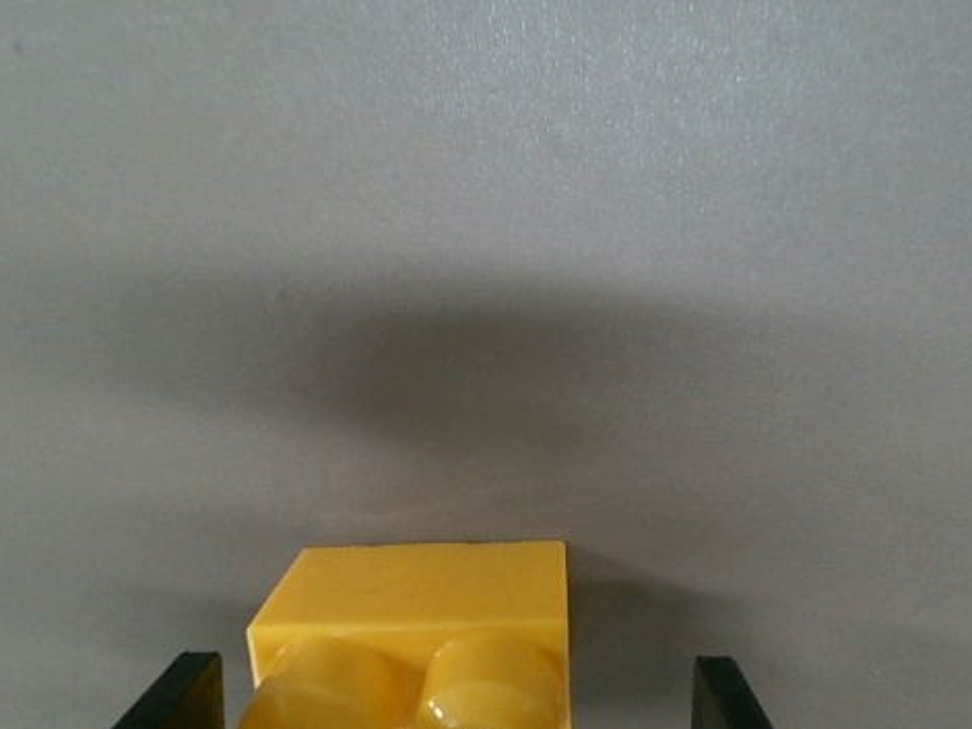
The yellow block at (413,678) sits 16 millimetres from the gripper's fingertips.
